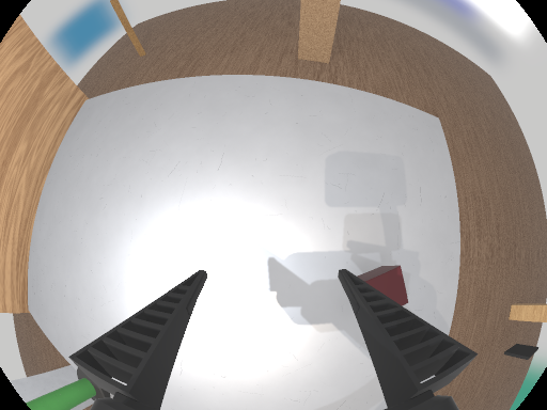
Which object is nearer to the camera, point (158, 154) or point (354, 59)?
point (158, 154)

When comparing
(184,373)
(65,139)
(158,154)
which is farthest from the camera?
(65,139)

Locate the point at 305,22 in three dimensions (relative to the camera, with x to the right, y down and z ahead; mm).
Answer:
(263, -1522, 1140)

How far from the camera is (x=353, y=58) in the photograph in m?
1.562

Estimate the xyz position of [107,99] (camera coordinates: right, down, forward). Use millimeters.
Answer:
(-452, -286, 348)

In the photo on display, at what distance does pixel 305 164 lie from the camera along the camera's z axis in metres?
0.262

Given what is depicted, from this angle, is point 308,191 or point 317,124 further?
point 317,124

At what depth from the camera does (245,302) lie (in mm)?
214

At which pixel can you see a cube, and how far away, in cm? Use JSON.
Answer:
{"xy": [388, 282], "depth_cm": 17.2}

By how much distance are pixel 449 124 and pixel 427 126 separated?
6.277 feet

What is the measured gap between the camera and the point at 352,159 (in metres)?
0.262

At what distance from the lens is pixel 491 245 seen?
0.961m

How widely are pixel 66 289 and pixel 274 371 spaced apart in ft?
1.377

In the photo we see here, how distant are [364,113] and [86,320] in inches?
24.63

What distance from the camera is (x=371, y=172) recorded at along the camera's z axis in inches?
10.08

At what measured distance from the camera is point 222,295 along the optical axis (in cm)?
21.8

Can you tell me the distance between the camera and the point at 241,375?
185 millimetres

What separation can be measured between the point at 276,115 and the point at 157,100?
0.256 metres
